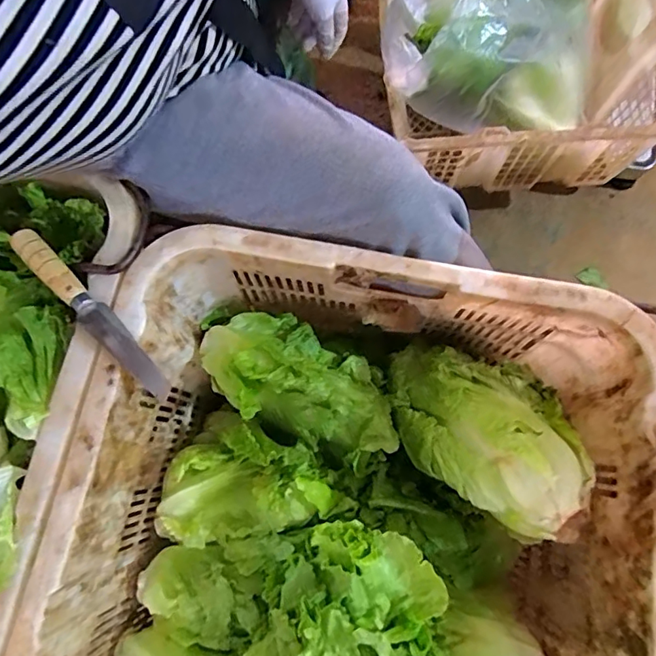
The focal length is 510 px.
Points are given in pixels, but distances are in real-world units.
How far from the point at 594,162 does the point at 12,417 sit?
29.27 inches

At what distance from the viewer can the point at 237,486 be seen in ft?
1.72

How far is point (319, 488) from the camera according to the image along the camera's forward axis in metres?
0.50

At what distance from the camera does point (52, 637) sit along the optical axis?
0.41 meters

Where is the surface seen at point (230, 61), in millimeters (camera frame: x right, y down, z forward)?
(-89, -244, 465)

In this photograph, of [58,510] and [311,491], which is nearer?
[58,510]

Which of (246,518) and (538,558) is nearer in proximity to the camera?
(246,518)

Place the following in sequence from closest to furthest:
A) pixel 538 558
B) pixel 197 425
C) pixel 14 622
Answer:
pixel 14 622 < pixel 538 558 < pixel 197 425

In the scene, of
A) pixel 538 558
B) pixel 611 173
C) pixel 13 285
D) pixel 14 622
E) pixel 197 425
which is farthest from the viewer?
pixel 611 173

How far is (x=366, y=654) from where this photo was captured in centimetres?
39.0

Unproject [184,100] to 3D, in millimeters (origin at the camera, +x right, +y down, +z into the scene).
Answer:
(-123, -195, 436)

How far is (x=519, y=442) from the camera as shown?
0.45 meters

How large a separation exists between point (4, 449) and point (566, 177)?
76.7cm

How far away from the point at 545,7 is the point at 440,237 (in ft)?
1.13

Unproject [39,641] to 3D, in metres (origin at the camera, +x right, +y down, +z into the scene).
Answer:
(-0.221, 0.240, 0.389)

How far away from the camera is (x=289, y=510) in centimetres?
49.4

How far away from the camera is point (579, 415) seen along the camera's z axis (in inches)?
19.80

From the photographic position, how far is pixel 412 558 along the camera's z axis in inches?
16.15

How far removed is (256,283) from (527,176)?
1.380 feet

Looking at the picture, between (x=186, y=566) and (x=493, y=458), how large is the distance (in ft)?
1.06

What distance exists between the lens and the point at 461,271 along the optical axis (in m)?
0.44

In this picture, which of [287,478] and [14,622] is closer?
[14,622]

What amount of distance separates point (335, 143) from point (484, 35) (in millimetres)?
248
